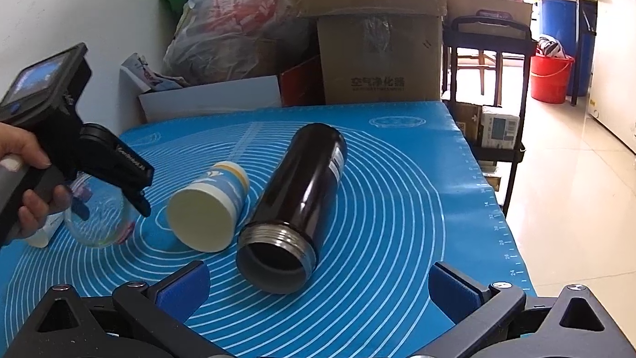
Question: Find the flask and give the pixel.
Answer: (296, 207)

